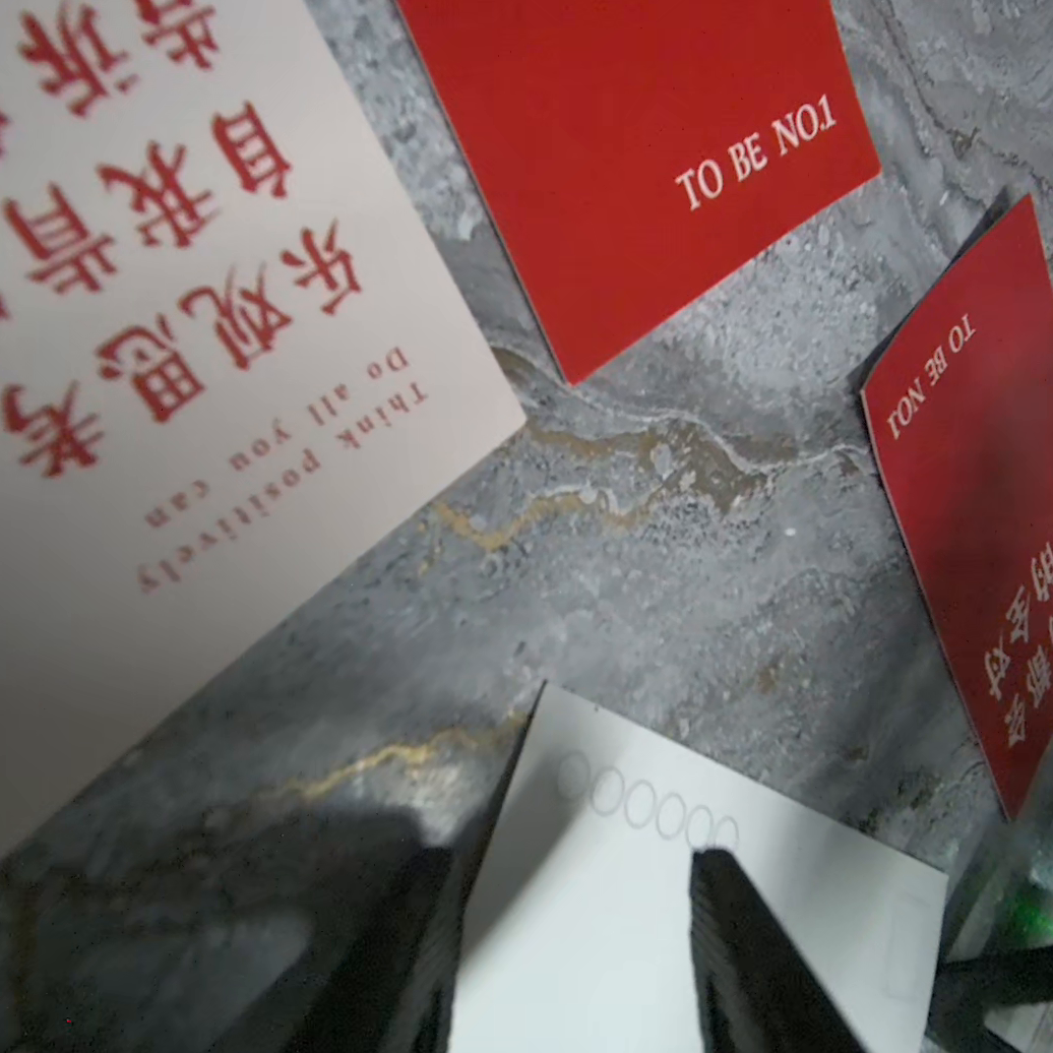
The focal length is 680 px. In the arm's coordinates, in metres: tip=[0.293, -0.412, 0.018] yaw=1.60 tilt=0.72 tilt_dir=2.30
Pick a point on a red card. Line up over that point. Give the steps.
Red card: at (968, 394)
Spot straight below the gripper: (543, 864)
Error right in the picture ≈ 0.122 m
Error up in the picture ≈ 0.073 m
Picture right, in the arm's axes = (cos(yaw), sin(yaw)) = (cos(1.60), sin(1.60)) = (-0.029, 1.000)
Picture up, in the arm's axes = (-sin(yaw), cos(yaw)) = (-1.000, -0.029)
Move = error right * picture right + error up * picture up = 0.122 * (-0.029, 1.000) + 0.073 * (-1.000, -0.029) = (-0.077, 0.120) m
Target = tip + move = (0.293, -0.412) + (-0.077, 0.120) = (0.216, -0.292) m
Length of the move = sqrt((-0.077)^2 + 0.120^2) = 0.143 m
Lined up before moving (within 0.02 m)? 0.143 >= 0.02, so no
